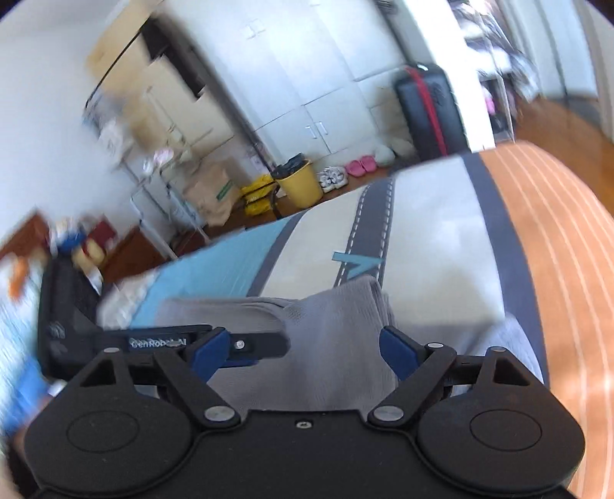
1. Which has the larger distance to the camera, the surface at (x=90, y=206) or the surface at (x=482, y=306)?
the surface at (x=90, y=206)
2. What's the camera depth reading for the surface at (x=462, y=104)? Roughly is fine.
~0.9 m
3. how far is the surface at (x=90, y=206) from the surface at (x=307, y=43) in real life
Roughly is fine.
~1.7 m
4. How far does the surface at (x=179, y=35) lie from the point of view of this shot? Roughly is fine.
~1.2 m
5. Could you figure out which of the surface at (x=307, y=43) and the surface at (x=391, y=222) is farther away?
the surface at (x=307, y=43)
